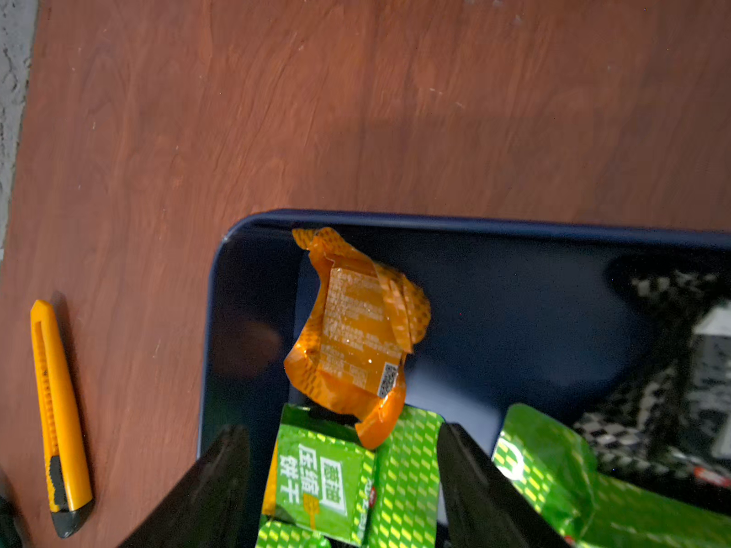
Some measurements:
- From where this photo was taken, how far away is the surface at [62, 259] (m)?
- Maybe 0.207 meters.
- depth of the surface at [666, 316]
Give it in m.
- 0.095 meters or so.
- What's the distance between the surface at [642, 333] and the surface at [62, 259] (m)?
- Around 0.324 meters, point to point.
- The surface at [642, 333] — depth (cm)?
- Around 10.4 centimeters.
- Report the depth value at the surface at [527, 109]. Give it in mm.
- 116 millimeters.
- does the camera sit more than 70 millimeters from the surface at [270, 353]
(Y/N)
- Y
